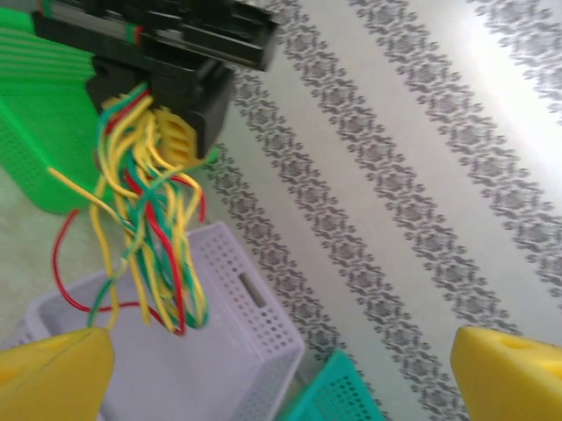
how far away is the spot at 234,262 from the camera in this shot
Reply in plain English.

The depth of the spot at 234,262 is 57.8 cm.

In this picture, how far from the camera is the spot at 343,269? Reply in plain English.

From the viewpoint of this photo, the spot at 343,269 is 63.2 cm away.

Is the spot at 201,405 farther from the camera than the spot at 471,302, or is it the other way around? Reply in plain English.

Between the spot at 201,405 and the spot at 471,302, the object deeper in the scene is the spot at 471,302.

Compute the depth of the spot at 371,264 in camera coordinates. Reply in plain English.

The distance from the camera to the spot at 371,264 comes out to 61.3 cm.

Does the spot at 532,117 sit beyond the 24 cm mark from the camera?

yep

